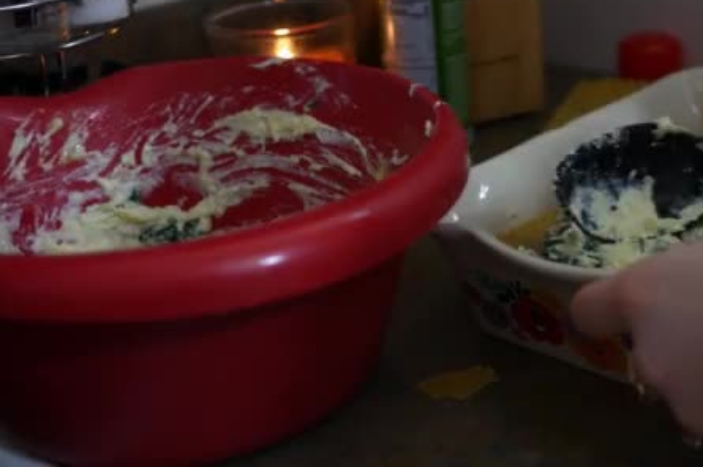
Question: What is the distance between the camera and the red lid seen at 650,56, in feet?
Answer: Approx. 4.4 feet

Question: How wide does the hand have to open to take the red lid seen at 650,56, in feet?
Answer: Approx. 0.2 feet

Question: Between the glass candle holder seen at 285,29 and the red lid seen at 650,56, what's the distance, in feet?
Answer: Approx. 1.0 feet

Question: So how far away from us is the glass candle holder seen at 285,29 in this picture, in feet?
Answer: Approx. 3.9 feet

